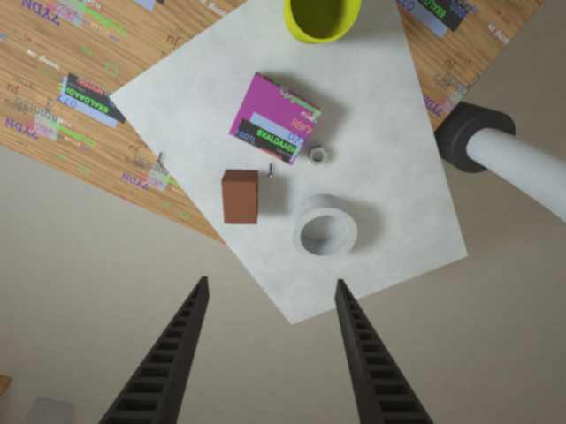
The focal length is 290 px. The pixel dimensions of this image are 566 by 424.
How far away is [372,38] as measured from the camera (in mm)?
358

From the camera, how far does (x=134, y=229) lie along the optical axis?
121.3 centimetres

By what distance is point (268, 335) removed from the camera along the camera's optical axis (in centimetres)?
157.1

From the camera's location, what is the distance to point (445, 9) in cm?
34.5

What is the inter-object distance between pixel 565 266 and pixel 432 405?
1274mm

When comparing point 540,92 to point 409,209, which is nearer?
point 409,209

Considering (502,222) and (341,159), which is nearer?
(341,159)

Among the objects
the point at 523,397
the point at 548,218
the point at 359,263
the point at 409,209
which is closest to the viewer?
the point at 409,209

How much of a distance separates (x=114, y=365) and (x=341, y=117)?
6.339 ft

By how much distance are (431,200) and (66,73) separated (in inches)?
21.73

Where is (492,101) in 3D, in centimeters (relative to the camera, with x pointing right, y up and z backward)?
(72.4, 38.4, -99.8)

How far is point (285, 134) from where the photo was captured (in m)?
0.37

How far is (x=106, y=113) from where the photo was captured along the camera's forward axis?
1.288 feet

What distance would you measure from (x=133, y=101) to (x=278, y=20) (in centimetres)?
21.5

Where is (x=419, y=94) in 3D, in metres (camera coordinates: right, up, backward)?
(0.185, 0.160, -0.391)

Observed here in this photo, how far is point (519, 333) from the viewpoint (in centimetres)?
162.5

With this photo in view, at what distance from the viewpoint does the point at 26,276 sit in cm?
132.3
